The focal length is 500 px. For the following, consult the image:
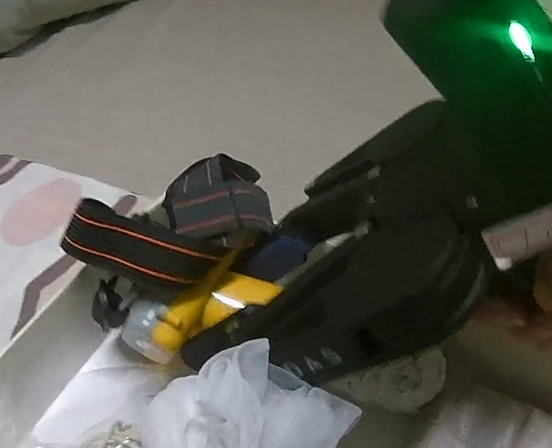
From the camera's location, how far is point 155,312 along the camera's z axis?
200 millimetres

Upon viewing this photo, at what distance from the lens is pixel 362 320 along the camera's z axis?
131mm

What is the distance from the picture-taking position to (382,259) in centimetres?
14.6

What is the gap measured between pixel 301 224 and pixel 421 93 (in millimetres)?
433

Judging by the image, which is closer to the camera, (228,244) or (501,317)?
(501,317)

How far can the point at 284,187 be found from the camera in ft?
1.330

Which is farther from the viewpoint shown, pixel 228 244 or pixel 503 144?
pixel 228 244

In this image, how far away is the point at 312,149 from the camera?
453 millimetres

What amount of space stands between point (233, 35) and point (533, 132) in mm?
618

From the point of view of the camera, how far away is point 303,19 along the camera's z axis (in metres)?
0.756

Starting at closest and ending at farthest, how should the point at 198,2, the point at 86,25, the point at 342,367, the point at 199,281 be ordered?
the point at 342,367
the point at 199,281
the point at 86,25
the point at 198,2

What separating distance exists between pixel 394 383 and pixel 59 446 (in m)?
0.161

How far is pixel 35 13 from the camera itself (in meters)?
0.601

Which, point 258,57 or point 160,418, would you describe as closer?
point 160,418

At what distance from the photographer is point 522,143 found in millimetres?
116

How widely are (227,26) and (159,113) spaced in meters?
0.285

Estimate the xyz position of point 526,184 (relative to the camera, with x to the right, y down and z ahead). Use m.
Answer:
(0.065, -0.014, 0.120)

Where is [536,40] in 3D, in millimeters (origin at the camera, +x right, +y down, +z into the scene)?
(63, -48, 106)

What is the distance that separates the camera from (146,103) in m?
0.498

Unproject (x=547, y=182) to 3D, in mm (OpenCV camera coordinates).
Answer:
(70, -15, 117)

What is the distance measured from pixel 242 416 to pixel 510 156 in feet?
0.327

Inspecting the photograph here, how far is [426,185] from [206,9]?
2.321 ft

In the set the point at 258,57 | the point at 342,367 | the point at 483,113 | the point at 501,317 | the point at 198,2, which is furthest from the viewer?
the point at 198,2
